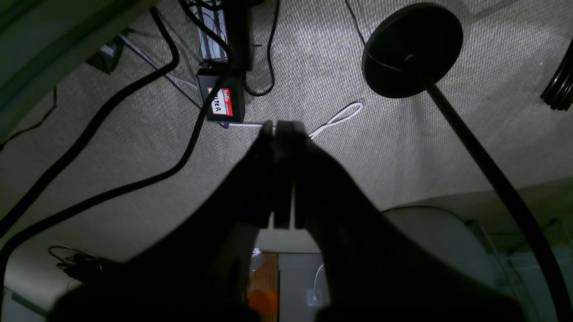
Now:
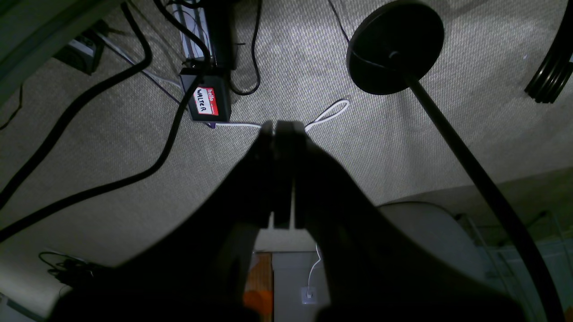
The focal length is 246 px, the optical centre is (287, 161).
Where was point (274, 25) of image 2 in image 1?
[290, 27]
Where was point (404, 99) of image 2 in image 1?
[419, 103]
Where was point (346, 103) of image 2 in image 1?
[360, 105]
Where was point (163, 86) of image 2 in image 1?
[179, 86]
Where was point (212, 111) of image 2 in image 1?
[227, 111]
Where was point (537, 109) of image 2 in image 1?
[552, 116]
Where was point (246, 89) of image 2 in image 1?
[260, 90]
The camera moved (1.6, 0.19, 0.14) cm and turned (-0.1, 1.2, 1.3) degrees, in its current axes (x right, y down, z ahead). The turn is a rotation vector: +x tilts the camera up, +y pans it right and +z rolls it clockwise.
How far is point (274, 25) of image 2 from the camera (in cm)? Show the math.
In image 1: (290, 27)
Lens distortion: small
With the camera's turn undone = (290, 27) rotated by (0.1, -1.2, -1.3) degrees = (282, 26)
Shift in x = 282 - 274 = 8 px, too small to triangulate
Depth ≈ 46.5 cm
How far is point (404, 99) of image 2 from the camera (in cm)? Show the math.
In image 1: (419, 103)
Lens distortion: small
With the camera's turn undone = (419, 103) rotated by (0.1, -1.2, -1.3) degrees = (411, 100)
Shift in x = 411 - 404 = 7 px, too small to triangulate
Depth ≈ 59.8 cm
